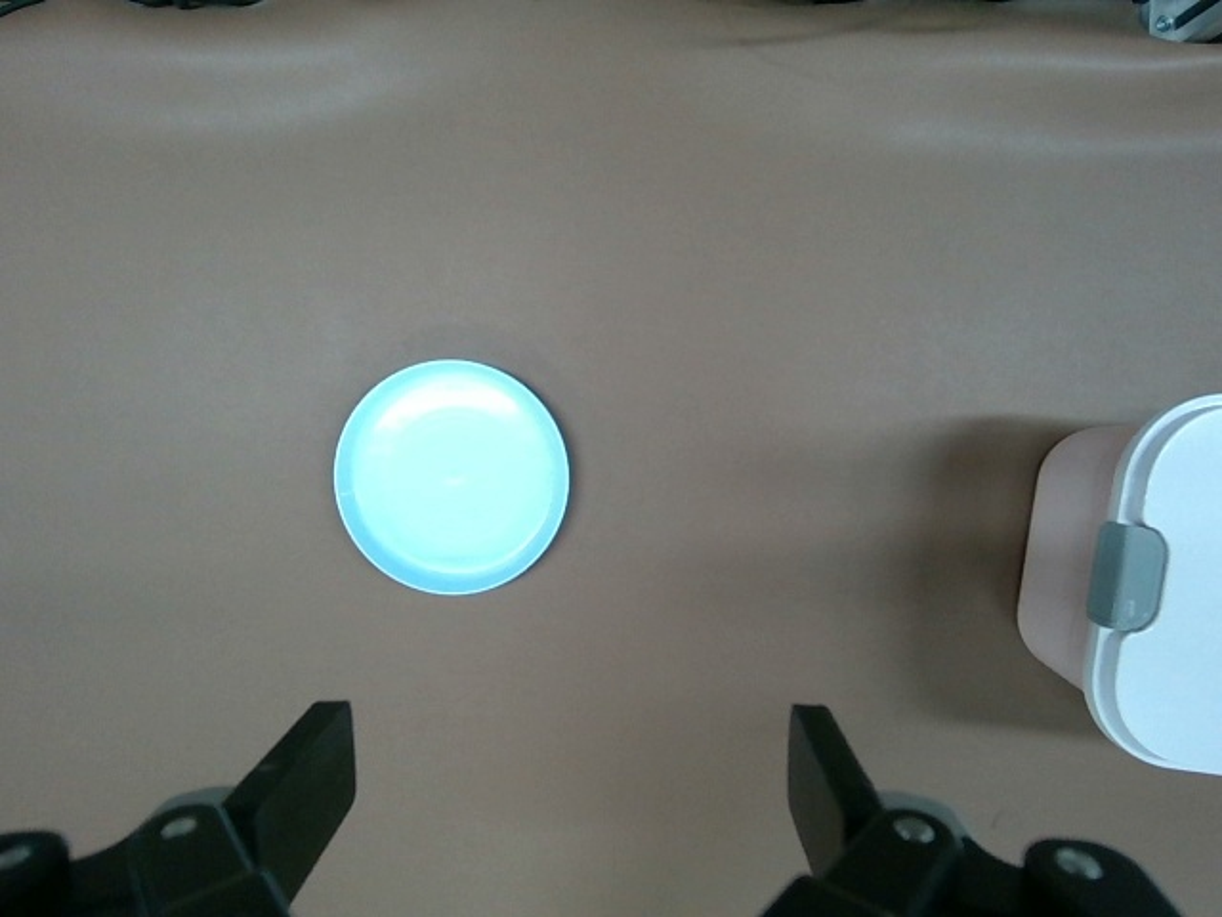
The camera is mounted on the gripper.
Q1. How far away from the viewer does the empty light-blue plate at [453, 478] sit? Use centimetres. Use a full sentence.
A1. Along the camera's viewing axis, the empty light-blue plate at [453, 478] is 59.5 cm out.

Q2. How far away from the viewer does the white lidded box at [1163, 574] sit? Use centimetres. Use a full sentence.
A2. Along the camera's viewing axis, the white lidded box at [1163, 574] is 44.8 cm out.

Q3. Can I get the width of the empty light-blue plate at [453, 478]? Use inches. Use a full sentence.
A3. The physical width of the empty light-blue plate at [453, 478] comes out to 7.3 in.

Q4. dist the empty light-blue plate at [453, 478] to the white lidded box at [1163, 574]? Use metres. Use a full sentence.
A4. In the real scene, the empty light-blue plate at [453, 478] and the white lidded box at [1163, 574] are separated by 0.491 m, point to point.

